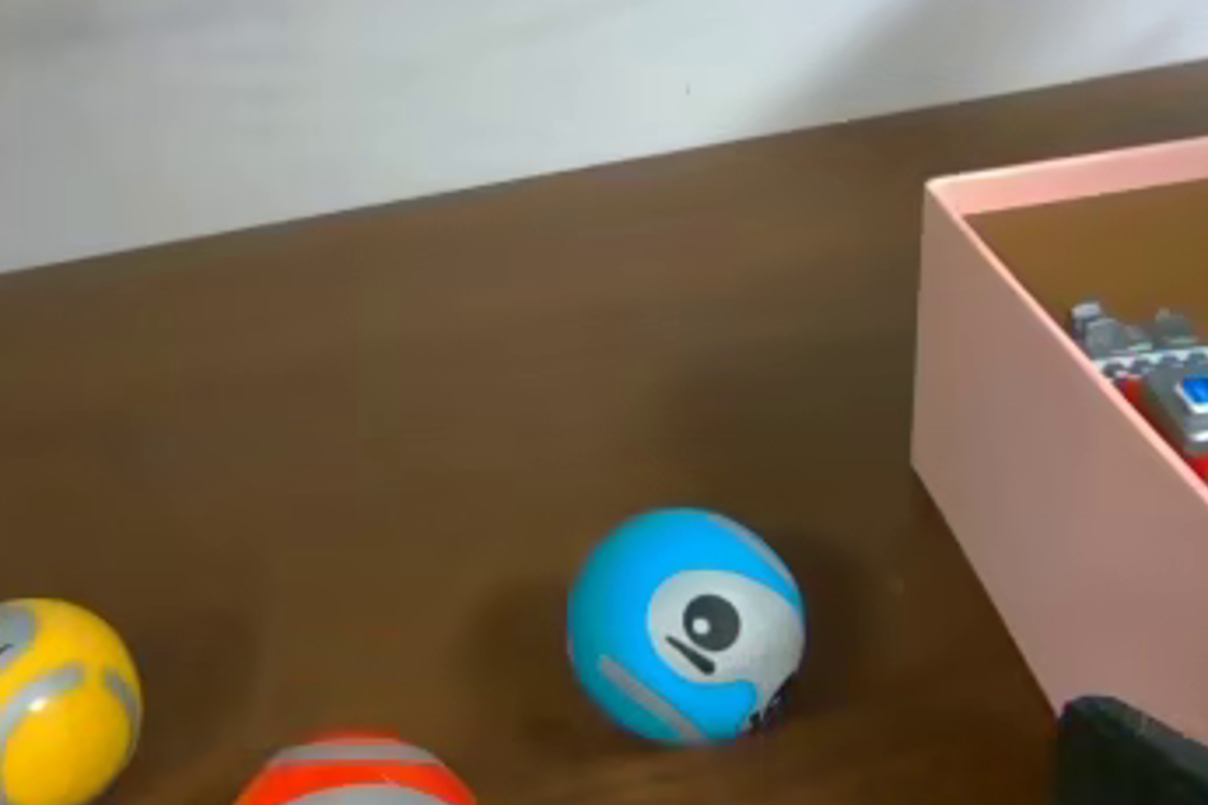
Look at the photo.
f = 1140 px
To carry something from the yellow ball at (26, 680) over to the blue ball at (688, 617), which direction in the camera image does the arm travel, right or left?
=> right
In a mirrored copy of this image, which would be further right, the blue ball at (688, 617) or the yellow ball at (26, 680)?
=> the yellow ball
